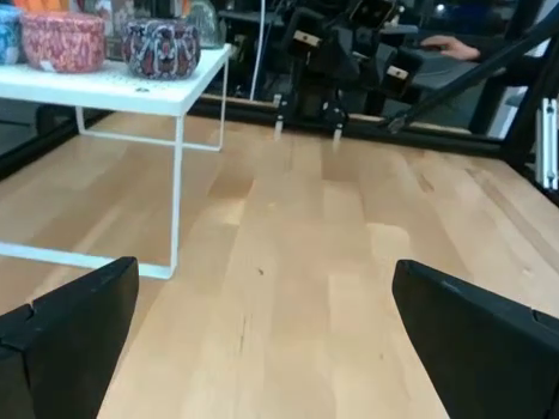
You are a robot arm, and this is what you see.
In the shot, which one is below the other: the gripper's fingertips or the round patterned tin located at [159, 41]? the gripper's fingertips
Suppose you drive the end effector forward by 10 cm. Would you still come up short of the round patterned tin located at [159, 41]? yes
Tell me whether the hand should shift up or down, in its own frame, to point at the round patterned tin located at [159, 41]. up
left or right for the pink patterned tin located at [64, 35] left
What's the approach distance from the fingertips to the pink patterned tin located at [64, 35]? 21.2 cm
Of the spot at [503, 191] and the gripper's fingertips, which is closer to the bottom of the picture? the gripper's fingertips
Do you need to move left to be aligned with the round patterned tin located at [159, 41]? yes
